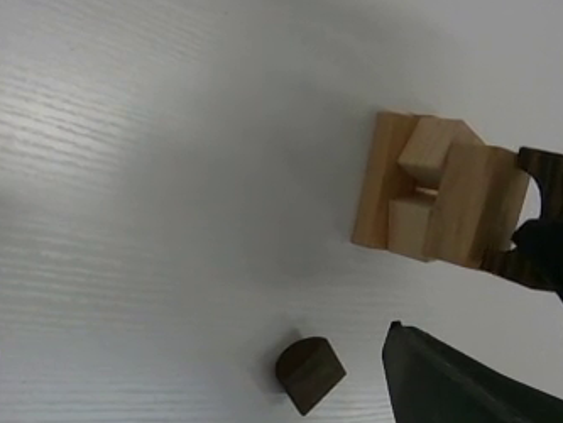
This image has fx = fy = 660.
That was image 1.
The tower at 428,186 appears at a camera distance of 371 millimeters.
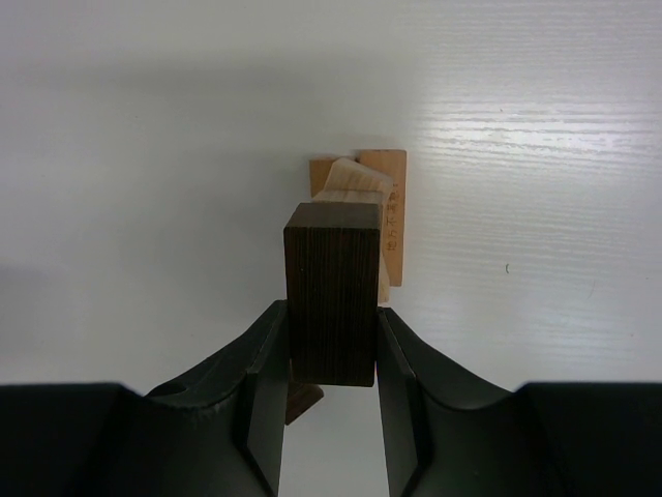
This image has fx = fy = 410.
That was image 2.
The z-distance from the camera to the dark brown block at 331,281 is 130 millimeters.
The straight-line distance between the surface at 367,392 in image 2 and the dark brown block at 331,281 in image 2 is 165 millimeters.
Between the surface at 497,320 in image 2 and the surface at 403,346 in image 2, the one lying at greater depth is the surface at 497,320 in image 2.
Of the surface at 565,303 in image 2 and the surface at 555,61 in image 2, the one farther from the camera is the surface at 565,303 in image 2.
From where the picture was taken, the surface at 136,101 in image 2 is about 233 millimeters away.
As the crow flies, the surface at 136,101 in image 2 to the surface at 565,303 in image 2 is 276 millimeters.
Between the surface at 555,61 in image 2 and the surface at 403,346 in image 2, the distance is 181 millimeters.
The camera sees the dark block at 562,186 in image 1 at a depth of 302 millimeters.
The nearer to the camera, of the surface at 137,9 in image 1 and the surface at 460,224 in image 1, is the surface at 137,9 in image 1.
